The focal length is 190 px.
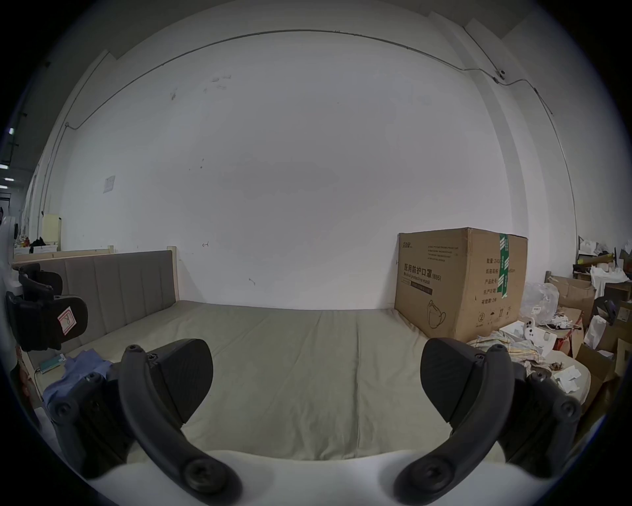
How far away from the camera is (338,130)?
1.060m

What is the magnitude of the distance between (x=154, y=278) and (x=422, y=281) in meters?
1.508

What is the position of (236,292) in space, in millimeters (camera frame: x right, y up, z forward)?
(-511, -252, 1121)

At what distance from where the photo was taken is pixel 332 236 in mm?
1117

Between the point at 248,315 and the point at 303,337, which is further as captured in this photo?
the point at 248,315

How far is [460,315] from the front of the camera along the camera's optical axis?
0.549m

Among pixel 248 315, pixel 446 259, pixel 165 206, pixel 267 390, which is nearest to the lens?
pixel 267 390

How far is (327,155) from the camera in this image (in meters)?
1.076

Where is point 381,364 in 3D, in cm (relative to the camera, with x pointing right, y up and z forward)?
(22.7, -38.5, 55.0)

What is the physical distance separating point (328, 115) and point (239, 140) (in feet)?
2.071

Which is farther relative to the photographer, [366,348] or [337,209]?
[337,209]

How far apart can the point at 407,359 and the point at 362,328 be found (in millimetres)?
304

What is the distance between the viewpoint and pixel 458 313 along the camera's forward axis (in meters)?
0.557

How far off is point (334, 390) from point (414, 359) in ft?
1.080

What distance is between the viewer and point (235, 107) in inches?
40.65

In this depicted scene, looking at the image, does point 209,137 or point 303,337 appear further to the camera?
point 209,137

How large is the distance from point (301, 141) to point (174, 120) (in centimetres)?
118.0

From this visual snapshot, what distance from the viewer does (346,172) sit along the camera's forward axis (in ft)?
3.562

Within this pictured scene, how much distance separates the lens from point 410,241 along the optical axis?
0.994 meters

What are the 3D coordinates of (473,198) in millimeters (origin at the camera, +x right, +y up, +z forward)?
(1223, 422, 1073)

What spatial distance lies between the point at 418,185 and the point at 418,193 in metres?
0.053

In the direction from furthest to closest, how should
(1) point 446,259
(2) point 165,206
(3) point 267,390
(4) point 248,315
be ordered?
1. (2) point 165,206
2. (4) point 248,315
3. (1) point 446,259
4. (3) point 267,390

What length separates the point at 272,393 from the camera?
16.09 inches
